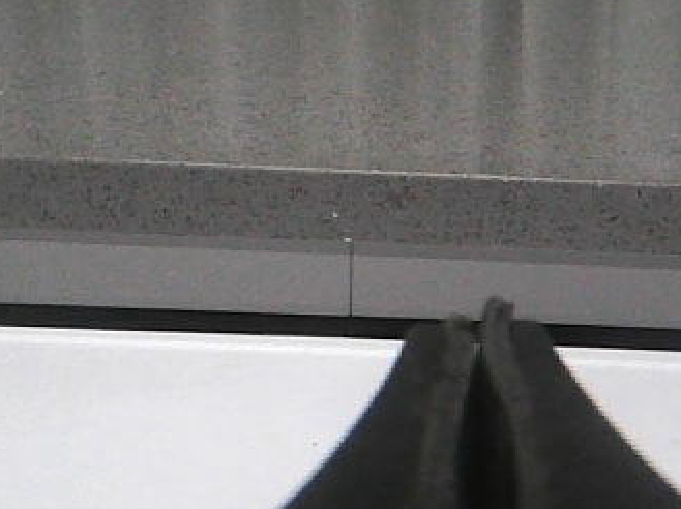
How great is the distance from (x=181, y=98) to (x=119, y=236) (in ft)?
0.407

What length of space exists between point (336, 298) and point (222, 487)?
0.144 m

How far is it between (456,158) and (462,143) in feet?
0.083

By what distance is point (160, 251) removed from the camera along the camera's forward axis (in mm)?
559

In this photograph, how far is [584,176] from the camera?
507 millimetres

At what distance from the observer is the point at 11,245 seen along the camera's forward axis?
0.565 meters

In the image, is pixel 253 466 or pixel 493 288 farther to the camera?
pixel 493 288

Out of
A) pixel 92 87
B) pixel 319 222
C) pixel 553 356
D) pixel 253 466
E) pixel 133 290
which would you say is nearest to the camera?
pixel 553 356

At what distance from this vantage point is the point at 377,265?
54.6cm

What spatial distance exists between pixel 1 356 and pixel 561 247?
0.949 feet

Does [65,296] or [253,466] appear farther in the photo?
[65,296]

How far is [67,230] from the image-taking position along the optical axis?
1.810ft

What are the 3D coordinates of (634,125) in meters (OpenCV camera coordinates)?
(0.175, -0.077, 0.589)

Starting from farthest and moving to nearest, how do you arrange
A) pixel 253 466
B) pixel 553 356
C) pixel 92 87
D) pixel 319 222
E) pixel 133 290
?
1. pixel 92 87
2. pixel 133 290
3. pixel 319 222
4. pixel 253 466
5. pixel 553 356

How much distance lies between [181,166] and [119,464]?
0.148m

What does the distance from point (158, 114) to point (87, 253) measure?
0.094 m

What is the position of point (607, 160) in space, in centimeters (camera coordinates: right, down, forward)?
(14.2, -5.0, 52.9)

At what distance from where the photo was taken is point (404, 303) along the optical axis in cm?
55.7

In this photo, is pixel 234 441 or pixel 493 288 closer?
pixel 234 441

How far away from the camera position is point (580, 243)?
51.5cm

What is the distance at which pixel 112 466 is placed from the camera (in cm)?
46.3

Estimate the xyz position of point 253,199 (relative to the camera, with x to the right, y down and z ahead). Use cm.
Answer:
(-4.4, -2.8, 52.9)

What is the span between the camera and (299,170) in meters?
0.519
